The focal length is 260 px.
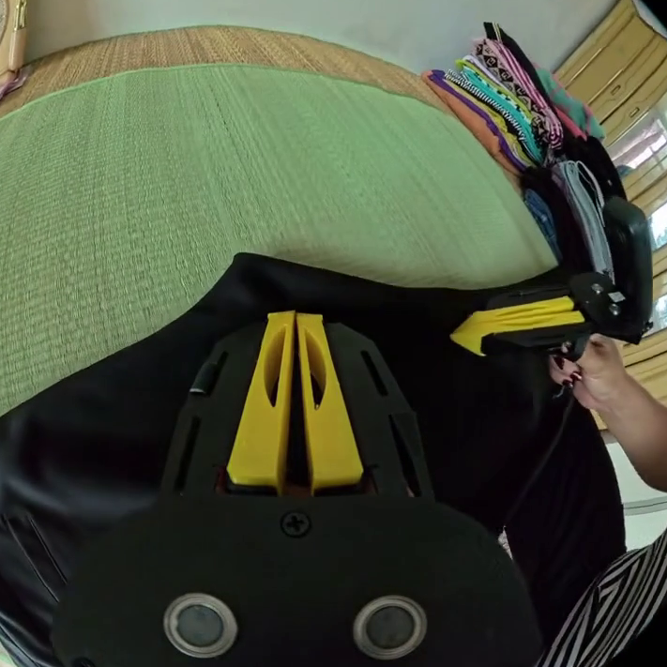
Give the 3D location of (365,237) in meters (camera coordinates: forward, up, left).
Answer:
(0.242, 0.091, -0.032)

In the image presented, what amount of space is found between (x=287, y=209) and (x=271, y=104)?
0.185 metres

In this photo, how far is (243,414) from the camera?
0.246ft

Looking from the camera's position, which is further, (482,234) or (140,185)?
(482,234)

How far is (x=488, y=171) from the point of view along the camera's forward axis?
485 millimetres

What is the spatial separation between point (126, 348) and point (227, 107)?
28.5cm

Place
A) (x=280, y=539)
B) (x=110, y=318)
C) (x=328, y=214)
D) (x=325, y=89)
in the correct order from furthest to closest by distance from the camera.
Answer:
(x=325, y=89), (x=328, y=214), (x=110, y=318), (x=280, y=539)

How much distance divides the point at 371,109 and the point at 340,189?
0.255 meters

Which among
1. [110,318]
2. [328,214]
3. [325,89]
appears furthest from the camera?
[325,89]

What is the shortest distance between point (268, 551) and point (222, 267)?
0.173m

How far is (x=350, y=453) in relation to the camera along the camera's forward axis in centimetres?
6.9

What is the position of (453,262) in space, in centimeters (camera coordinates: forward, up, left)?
(29.6, 8.4, -14.7)

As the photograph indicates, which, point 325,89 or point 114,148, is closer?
point 114,148

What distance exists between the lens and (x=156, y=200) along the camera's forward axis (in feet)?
0.526

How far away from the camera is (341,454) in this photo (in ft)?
0.225

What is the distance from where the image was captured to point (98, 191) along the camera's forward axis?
0.455ft

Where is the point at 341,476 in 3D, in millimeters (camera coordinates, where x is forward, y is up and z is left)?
(64, -37, -3)

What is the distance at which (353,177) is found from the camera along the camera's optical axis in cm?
26.2

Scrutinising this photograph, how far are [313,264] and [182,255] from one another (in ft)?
0.334

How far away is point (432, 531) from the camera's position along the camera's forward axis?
47 mm

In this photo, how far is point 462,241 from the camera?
320 millimetres

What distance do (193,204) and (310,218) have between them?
0.332 ft

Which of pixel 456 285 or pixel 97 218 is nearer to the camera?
pixel 97 218
